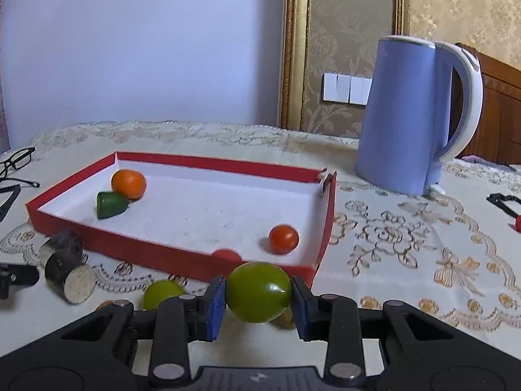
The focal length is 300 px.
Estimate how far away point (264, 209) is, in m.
0.337
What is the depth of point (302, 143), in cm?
58.9
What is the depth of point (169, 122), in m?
0.726
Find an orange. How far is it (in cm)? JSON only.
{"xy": [128, 183], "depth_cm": 31.9}
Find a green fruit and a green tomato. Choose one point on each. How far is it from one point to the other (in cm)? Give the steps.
Green fruit: pixel (257, 288), depth ≈ 12.7 cm
Green tomato: pixel (159, 290), depth ≈ 18.3 cm
Offset in the image plane ≈ 6.6 cm
Depth offset = 18.3 − 12.7 = 5.6 cm
Straight-line distance = √(offset in the image plane² + depth offset²) = √(6.6² + 5.6²) = 8.7 cm
